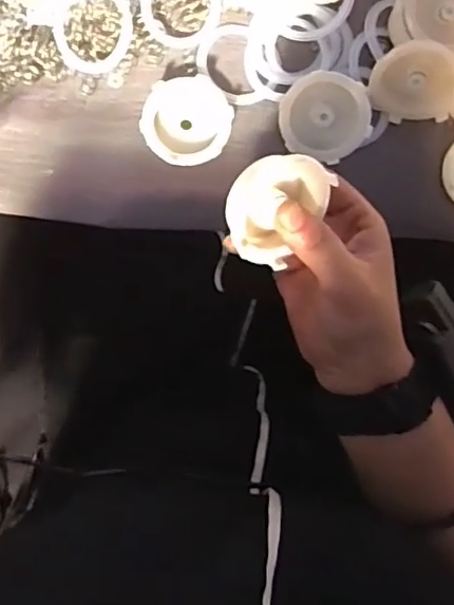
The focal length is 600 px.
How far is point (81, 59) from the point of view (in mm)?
366

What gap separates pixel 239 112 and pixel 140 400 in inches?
9.21

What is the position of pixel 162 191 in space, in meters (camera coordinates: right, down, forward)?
(-0.043, -0.073, 0.381)

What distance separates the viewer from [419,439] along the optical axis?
34.1 centimetres

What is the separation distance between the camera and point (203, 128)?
366 mm

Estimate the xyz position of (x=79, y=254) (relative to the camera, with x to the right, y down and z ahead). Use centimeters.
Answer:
(-12.8, -4.2, 50.7)

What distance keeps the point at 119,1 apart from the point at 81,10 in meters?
0.027

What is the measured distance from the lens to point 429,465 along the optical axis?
1.117ft

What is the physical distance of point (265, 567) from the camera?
0.938 ft

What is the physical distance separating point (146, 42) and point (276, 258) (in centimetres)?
17.9

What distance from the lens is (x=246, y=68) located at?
14.47 inches

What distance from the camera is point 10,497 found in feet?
1.587

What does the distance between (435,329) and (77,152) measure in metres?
0.238

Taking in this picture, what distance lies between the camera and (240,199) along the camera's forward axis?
0.272m

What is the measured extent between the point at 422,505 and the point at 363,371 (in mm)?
82

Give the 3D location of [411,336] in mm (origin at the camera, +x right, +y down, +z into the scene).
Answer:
(97, 15, 337)

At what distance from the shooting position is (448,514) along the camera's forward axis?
0.340m
